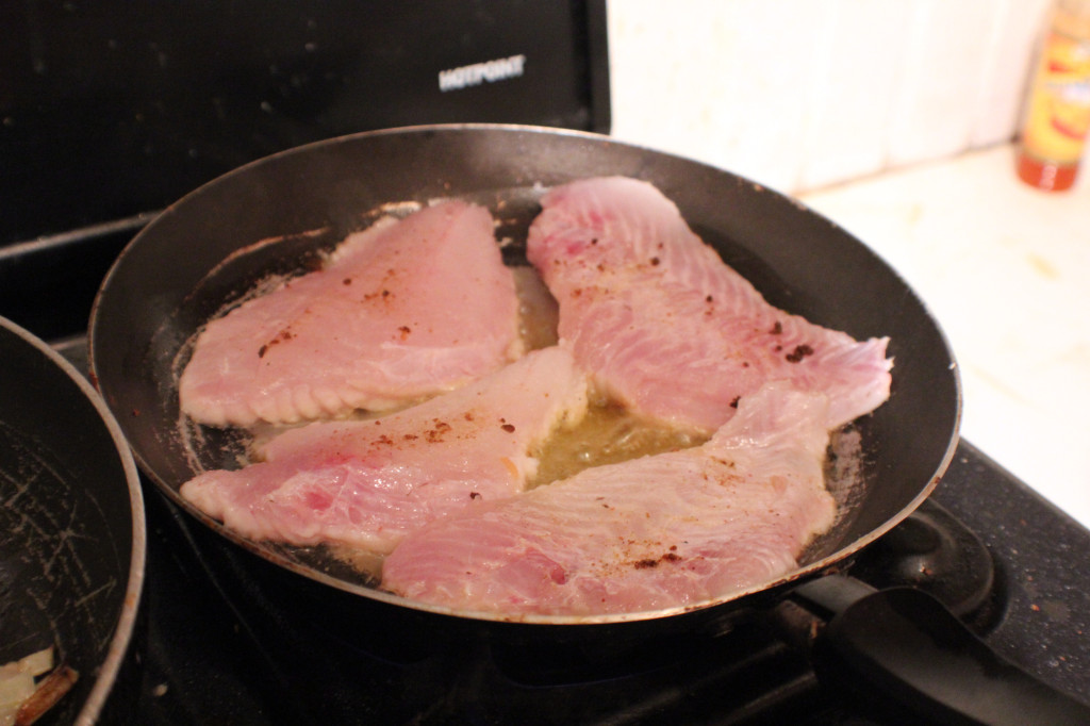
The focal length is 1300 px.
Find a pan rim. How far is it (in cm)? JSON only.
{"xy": [546, 621], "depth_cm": 39.6}
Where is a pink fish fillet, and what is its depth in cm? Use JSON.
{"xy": [638, 525], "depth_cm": 46.9}
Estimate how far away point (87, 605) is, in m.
0.429
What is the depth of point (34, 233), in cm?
53.2
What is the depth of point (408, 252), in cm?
58.6
